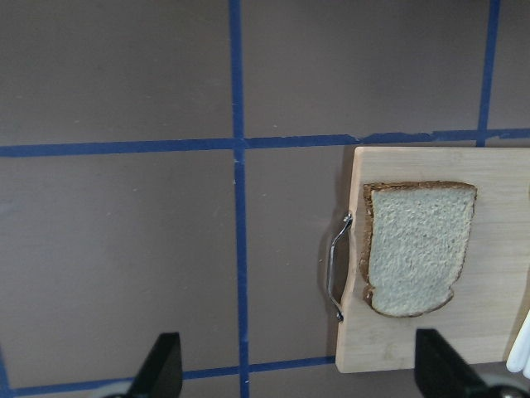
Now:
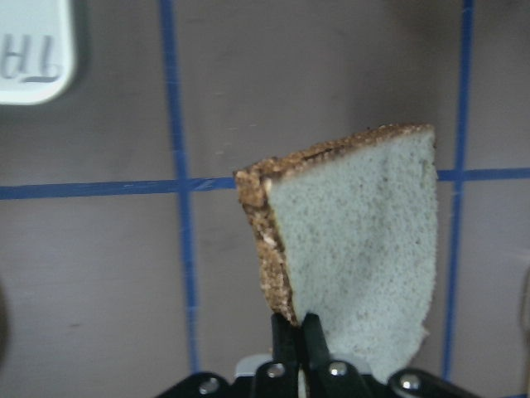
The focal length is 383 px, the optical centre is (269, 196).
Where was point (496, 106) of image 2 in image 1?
[269, 74]
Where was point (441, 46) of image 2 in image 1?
[201, 15]
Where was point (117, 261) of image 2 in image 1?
out of view
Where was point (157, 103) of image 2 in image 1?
out of view
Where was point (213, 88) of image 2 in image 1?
out of view
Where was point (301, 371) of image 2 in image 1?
on the gripper
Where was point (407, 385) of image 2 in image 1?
on the gripper
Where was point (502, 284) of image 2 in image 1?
[299, 250]
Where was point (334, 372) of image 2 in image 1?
on the gripper
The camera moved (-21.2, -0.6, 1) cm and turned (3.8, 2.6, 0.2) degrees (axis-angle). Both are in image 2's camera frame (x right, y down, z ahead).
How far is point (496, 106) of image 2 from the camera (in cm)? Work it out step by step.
Match in image 1: (269, 74)
Lens distortion: small
Without the rotation = (269, 74) rotated by (-3.8, -2.6, -0.2) degrees = (251, 101)
Shift in x = 251 - 496 = -245 px
Pixels from centre = 251 - 269 = -18 px
Depth = (focal length * move right - pixels from centre * move ahead) / shift = (383 * (-21.2) - (-18) * 1) / (-245) = (-8119.6 - (-18)) / (-245) = -8101.6 / (-245) = 33.1 cm
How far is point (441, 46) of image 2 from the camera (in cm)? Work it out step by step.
Match in image 1: (201, 15)
Lens distortion: small
Without the rotation = (201, 15) rotated by (-3.8, -2.6, -0.2) degrees = (185, 44)
Shift in x = 185 - 441 = -256 px
Pixels from centre = 185 - 269 = -84 px
Depth = (focal length * move right - pixels from centre * move ahead) / shift = (383 * (-21.2) - (-84) * 1) / (-256) = (-8119.6 - (-84)) / (-256) = -8035.6 / (-256) = 31.4 cm
